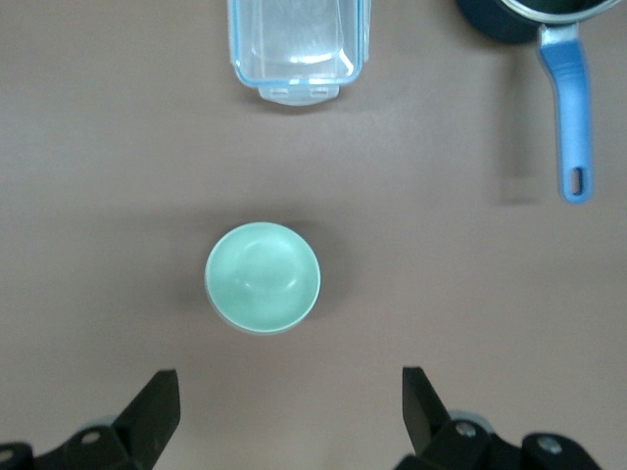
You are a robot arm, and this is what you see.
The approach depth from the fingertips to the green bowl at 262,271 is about 31 cm.
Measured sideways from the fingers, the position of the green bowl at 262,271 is 5 cm left.
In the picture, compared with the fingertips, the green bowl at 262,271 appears higher.
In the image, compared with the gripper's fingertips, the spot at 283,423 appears lower.
